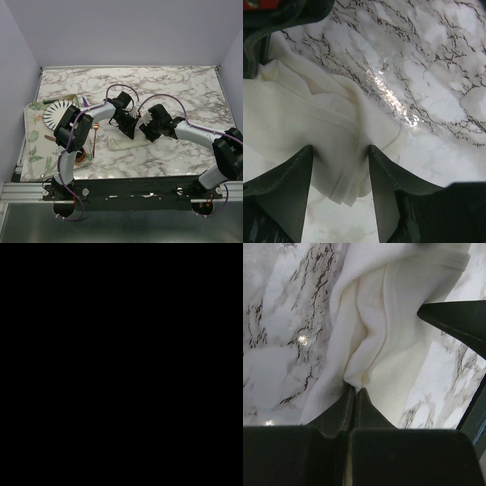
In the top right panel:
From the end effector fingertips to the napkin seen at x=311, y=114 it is 3.3 centimetres.
